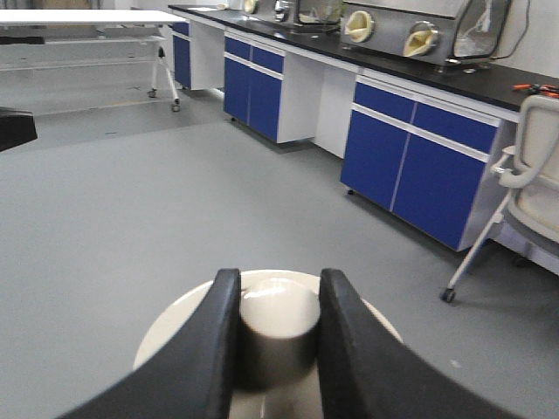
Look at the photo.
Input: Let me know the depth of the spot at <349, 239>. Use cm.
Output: about 207.7 centimetres
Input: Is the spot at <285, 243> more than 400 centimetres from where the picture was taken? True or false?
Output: false
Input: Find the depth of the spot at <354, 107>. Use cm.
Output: about 223.2 centimetres
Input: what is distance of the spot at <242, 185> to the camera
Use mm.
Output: about 2520 millimetres
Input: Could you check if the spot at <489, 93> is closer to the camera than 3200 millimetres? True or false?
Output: true
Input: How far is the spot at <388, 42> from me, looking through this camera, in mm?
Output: about 2150 millimetres
